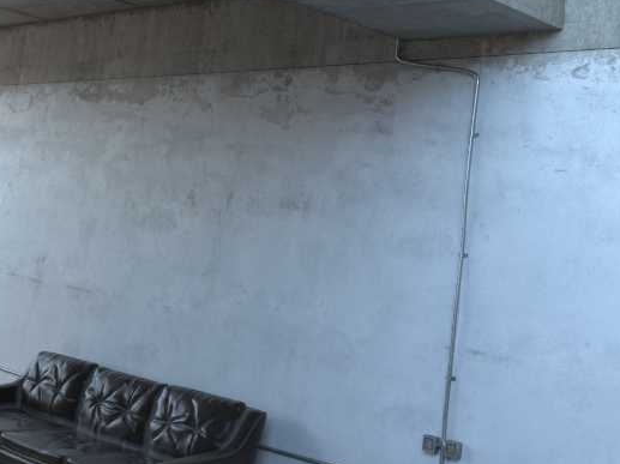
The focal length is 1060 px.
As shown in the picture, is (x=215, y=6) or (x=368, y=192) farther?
(x=215, y=6)

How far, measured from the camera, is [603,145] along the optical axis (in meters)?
5.65

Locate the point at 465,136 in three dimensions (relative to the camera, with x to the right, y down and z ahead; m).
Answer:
(0.91, -0.56, 6.25)

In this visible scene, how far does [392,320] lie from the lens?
6.49 meters

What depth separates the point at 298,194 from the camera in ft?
23.4

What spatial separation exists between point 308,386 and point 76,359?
221cm

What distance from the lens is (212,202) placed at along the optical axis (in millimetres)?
7688

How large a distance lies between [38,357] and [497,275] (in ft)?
13.3

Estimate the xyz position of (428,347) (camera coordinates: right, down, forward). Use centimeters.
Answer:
(69, 66, 630)

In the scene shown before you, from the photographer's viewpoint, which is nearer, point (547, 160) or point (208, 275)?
point (547, 160)

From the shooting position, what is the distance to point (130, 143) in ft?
27.6

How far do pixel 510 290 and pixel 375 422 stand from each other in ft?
3.99

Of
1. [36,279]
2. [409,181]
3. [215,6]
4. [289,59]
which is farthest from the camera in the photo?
[36,279]

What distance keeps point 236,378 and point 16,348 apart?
278 cm

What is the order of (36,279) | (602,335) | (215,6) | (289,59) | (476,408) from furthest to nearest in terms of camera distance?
(36,279) → (215,6) → (289,59) → (476,408) → (602,335)

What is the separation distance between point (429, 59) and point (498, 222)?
3.71ft

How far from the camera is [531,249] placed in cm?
590

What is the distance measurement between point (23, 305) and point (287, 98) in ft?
11.2

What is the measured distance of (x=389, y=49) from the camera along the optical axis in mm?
6695

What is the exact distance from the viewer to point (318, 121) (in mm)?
7056

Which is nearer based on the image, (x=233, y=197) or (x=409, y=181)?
(x=409, y=181)

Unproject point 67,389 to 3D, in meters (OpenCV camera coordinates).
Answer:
(-1.81, 1.17, 8.00)

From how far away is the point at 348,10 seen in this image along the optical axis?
5.91m
